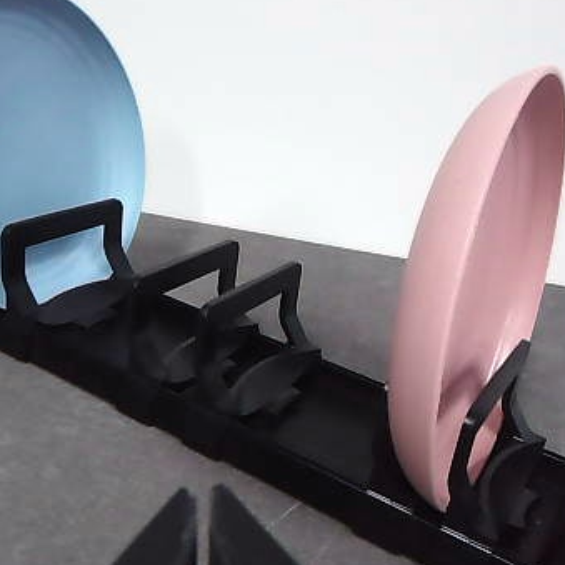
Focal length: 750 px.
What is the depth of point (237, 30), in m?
0.67
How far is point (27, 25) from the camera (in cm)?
47.4
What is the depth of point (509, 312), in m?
0.42
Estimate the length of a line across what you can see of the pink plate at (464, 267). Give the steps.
Real size ≈ 17.2 cm
Edges: (420, 492), (525, 73)
Size in pixels = √((525 - 420)² + (492 - 73)²) = 432 px
